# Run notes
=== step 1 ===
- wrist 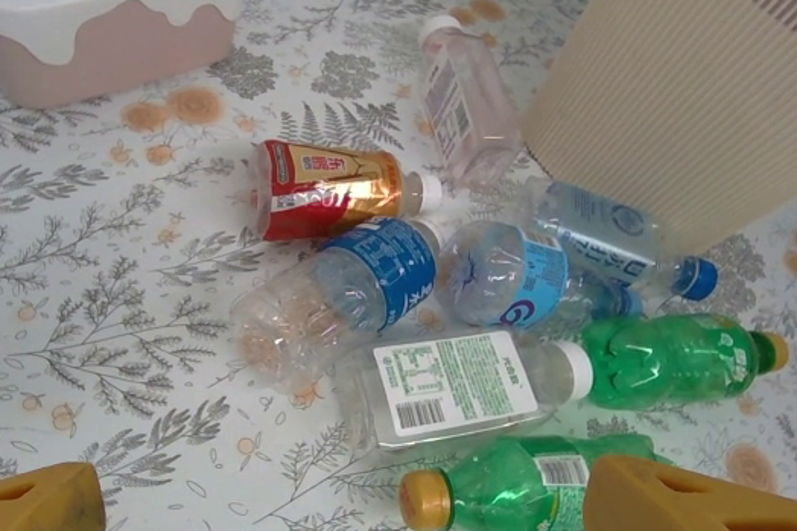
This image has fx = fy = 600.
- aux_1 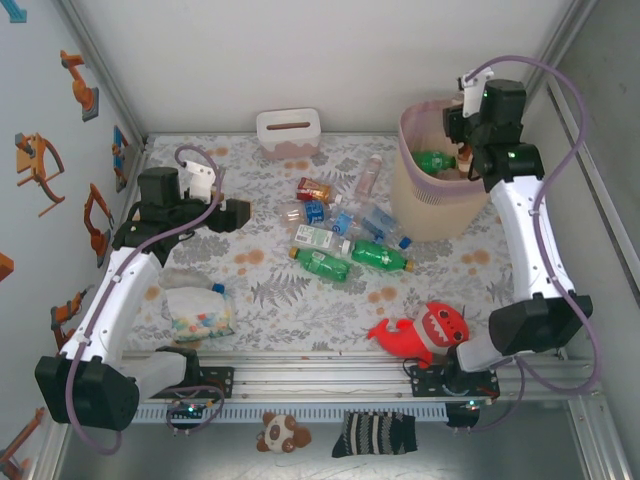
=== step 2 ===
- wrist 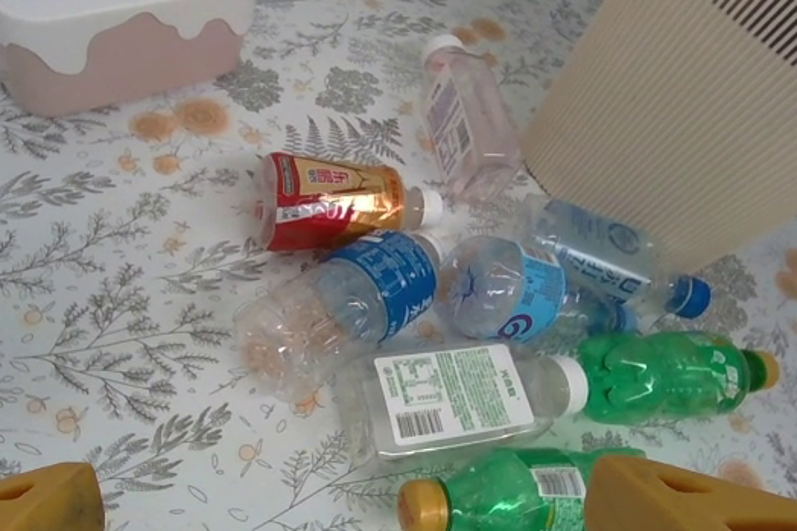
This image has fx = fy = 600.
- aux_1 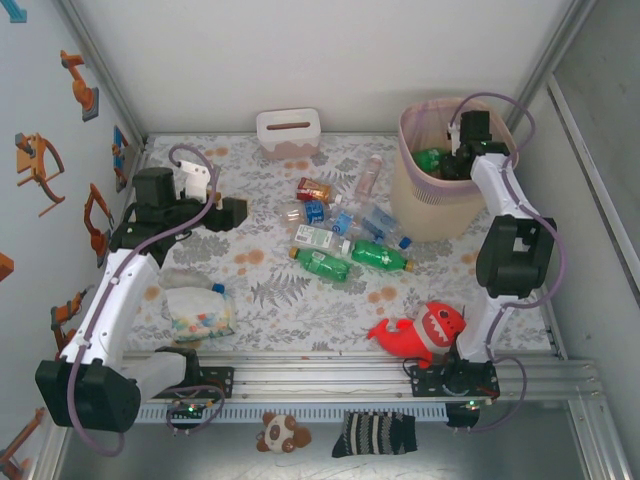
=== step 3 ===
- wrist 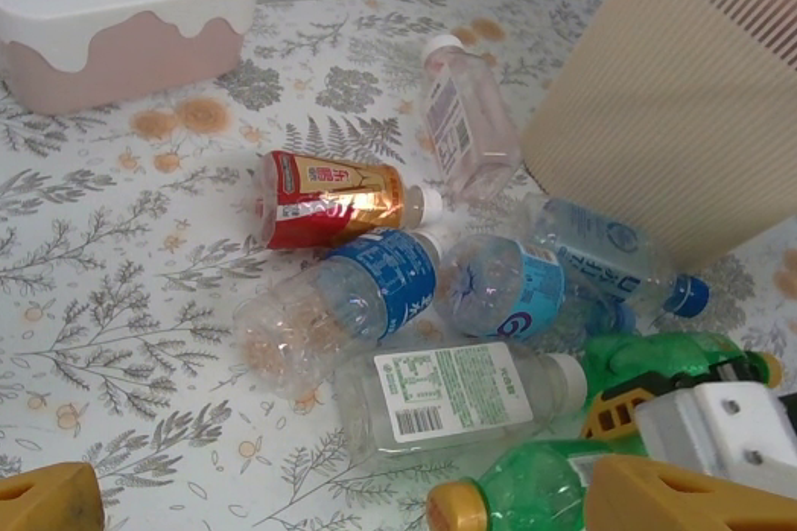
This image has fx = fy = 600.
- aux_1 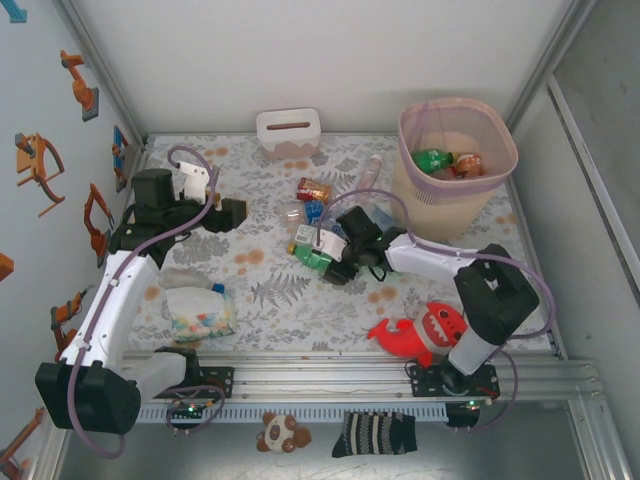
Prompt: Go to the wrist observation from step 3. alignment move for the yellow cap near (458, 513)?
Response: 2.3 inches right, 6.3 inches down

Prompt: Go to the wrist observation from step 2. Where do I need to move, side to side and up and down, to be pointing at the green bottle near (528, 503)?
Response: 3.9 inches right, 6.8 inches down

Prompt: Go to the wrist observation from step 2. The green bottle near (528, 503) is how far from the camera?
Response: 12.2 inches

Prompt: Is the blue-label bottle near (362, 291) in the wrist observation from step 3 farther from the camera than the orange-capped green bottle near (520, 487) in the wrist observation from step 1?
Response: yes

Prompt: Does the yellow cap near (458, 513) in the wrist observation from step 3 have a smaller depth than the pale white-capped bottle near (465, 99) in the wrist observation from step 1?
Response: yes

